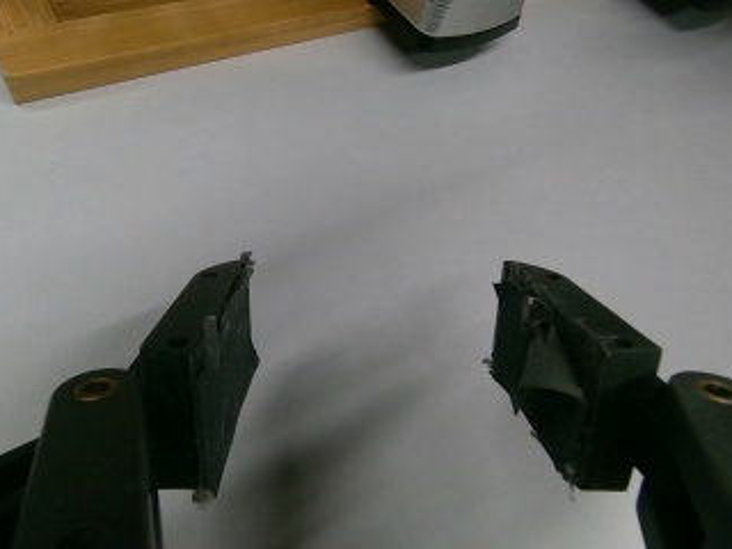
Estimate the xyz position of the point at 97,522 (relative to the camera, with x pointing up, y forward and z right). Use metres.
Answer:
(-0.024, 0.047, -0.026)

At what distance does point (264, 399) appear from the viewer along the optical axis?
0.398 ft

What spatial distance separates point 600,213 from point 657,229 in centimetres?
2.2

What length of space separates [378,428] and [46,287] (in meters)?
0.091

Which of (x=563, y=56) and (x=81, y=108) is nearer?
(x=81, y=108)

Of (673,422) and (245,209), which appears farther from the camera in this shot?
(245,209)

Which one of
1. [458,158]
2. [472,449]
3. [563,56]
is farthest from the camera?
[563,56]

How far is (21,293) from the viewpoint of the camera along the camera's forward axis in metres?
0.119

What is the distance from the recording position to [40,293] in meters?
0.120

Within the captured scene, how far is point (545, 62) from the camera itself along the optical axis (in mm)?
212

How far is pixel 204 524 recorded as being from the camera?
106 mm

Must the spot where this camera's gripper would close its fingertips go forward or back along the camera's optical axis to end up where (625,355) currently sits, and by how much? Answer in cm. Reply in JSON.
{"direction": "back", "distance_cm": 4.2}

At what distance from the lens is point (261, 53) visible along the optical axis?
0.583 feet

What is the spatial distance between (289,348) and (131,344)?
3.9 centimetres

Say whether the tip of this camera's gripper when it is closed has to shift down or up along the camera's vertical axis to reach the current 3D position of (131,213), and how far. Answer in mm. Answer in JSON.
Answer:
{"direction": "up", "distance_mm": 25}

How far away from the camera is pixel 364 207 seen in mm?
156

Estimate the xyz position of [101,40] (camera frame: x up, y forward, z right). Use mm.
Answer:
(74, 151, -83)

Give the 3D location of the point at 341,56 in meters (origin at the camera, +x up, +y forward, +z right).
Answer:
(0.082, 0.187, -0.009)

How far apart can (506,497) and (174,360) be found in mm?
94

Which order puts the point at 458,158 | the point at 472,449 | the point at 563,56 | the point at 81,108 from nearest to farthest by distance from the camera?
the point at 472,449 → the point at 81,108 → the point at 458,158 → the point at 563,56

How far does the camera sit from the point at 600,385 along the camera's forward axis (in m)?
0.073

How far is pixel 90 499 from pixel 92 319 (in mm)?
83

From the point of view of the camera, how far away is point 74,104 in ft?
0.488

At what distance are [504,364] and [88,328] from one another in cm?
9.8

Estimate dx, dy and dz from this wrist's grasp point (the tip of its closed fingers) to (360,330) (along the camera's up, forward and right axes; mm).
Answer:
(-8, 22, -4)

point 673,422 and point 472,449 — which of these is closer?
point 673,422

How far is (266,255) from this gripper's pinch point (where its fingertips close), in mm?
42
